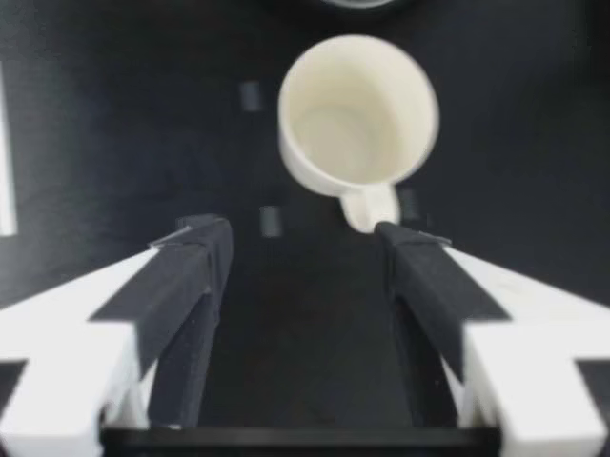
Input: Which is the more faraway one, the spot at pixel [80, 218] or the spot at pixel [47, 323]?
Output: The spot at pixel [80, 218]
